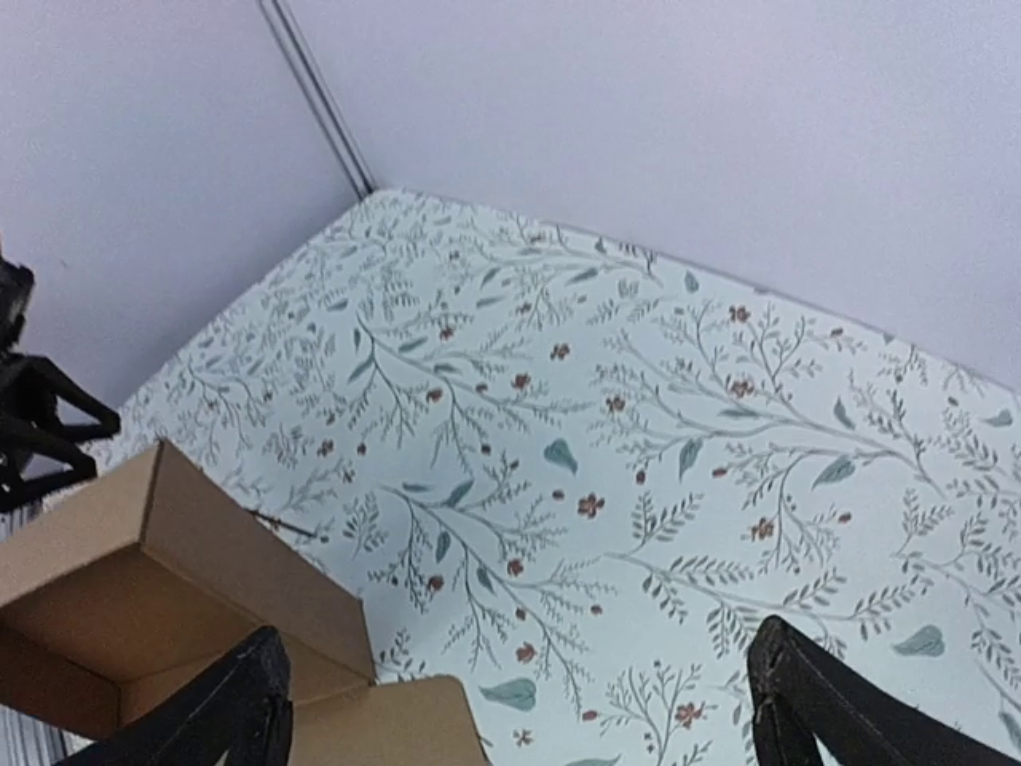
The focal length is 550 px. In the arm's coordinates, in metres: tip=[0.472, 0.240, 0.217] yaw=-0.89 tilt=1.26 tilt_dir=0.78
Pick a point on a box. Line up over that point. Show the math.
Box: at (115, 621)
Spot straight below the gripper: (642, 757)
Error right in the image: about -0.291 m
Error up in the image: about 0.052 m
Image right, in the arm's axes = (cos(yaw), sin(yaw)) = (cos(-0.89), sin(-0.89)) = (0.629, -0.777)
Image up, in the arm's axes = (-sin(yaw), cos(yaw)) = (0.777, 0.629)
Move = error right * image right + error up * image up = -0.291 * (0.629, -0.777) + 0.052 * (0.777, 0.629) = (-0.143, 0.259) m
Target = tip + move = (0.472, 0.240) + (-0.143, 0.259) = (0.329, 0.499) m
Distance to move = sqrt((-0.143)^2 + 0.259^2) = 0.296 m
Lined up to begin with (within 0.02 m)? 0.296 >= 0.02, so no
